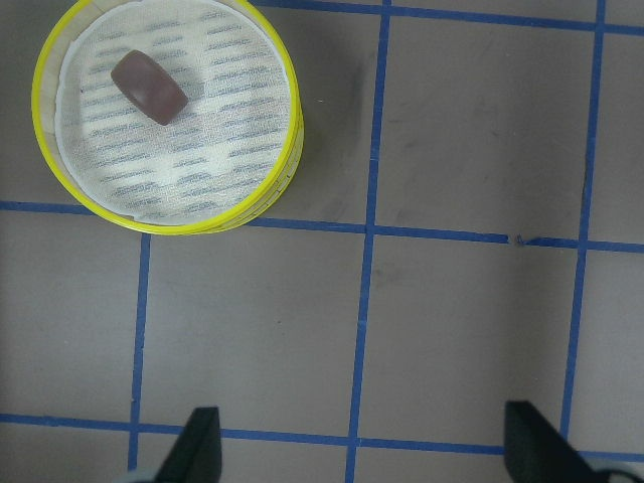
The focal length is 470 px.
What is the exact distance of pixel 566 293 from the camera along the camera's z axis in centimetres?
51.7

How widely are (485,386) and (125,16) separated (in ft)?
1.708

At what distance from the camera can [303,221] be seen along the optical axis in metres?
0.509

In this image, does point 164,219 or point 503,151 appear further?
point 503,151

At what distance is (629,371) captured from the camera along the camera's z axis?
52.2 centimetres

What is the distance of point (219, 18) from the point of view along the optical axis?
1.349ft

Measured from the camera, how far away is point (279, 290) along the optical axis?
0.512 metres

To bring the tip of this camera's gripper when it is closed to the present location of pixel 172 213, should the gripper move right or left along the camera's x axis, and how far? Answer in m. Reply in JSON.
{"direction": "left", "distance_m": 0.151}

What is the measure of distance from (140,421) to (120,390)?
0.040 meters

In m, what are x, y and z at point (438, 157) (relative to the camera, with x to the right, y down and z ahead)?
(0.120, -0.089, 0.509)

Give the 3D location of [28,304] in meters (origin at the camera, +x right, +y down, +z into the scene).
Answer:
(-0.329, 0.072, 0.508)

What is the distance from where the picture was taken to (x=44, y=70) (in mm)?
400

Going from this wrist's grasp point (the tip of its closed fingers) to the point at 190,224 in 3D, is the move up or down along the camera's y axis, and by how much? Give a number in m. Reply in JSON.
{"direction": "up", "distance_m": 0.071}

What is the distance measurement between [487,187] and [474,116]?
7.9 centimetres

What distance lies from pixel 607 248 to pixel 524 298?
4.23 inches

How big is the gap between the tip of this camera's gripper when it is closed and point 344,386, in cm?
37.3

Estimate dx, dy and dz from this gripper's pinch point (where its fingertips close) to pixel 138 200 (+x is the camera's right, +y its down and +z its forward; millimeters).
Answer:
(-181, -94, 258)

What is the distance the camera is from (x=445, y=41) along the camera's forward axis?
1.651 feet

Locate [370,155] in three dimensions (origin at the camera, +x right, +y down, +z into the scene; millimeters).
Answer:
(47, -91, 507)

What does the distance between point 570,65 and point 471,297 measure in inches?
10.83

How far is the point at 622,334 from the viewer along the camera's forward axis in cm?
52.0

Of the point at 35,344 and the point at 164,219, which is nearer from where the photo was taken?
the point at 164,219

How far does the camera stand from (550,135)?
20.04 inches

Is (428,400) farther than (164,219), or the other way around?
(428,400)

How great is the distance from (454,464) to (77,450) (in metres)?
0.422
